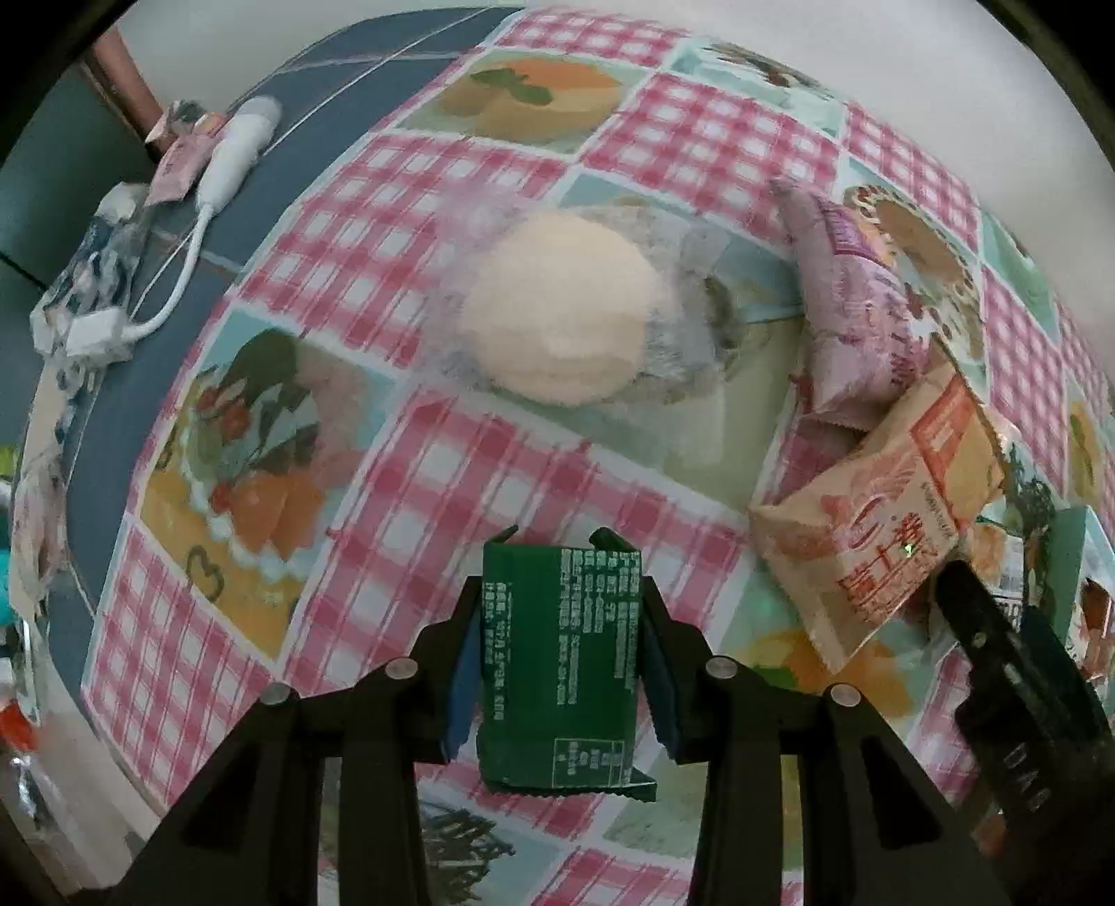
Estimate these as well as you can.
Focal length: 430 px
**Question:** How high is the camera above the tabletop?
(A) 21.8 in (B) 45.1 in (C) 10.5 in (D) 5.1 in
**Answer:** D

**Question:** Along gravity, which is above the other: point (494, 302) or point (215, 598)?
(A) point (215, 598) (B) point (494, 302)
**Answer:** B

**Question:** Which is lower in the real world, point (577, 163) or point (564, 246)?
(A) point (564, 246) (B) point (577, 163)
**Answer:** B

